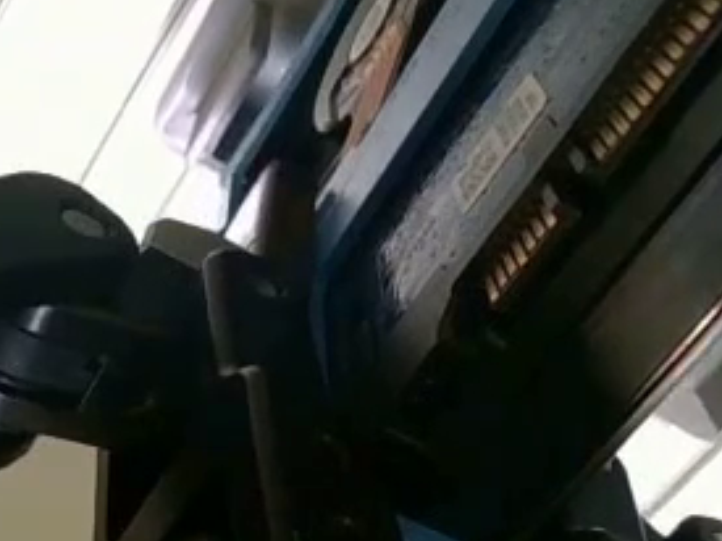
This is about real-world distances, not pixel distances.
Pixel (678, 476) and pixel (712, 476): distance? Answer: 1.2 centimeters
need distance pixel (305, 487) to pixel (628, 321) Answer: 3.5 centimeters
Can you tell how far pixel (305, 487) is from the camera? Answer: 8.3 centimeters
Can you estimate how far pixel (476, 61) is from pixel (689, 219)? Answer: 3.7 centimeters
depth of pixel (678, 476) Answer: 35.2 centimeters
